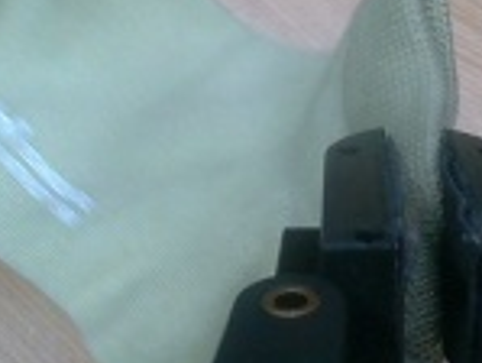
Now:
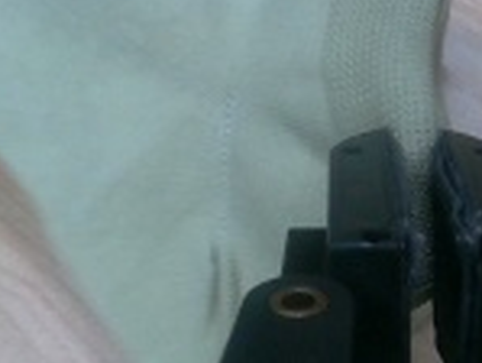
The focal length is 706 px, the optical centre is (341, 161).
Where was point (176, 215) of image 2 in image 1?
out of view
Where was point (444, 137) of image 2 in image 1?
on the gripper
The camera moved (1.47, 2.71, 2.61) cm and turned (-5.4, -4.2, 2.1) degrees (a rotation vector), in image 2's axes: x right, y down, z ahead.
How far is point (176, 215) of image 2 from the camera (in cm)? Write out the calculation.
Same point in image 1: out of view, so can't triangulate
Depth by eye ≈ 11.5 cm
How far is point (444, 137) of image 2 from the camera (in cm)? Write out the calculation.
Same point in image 1: it moves with the camera, so can't triangulate
Depth by eye ≈ 9.8 cm
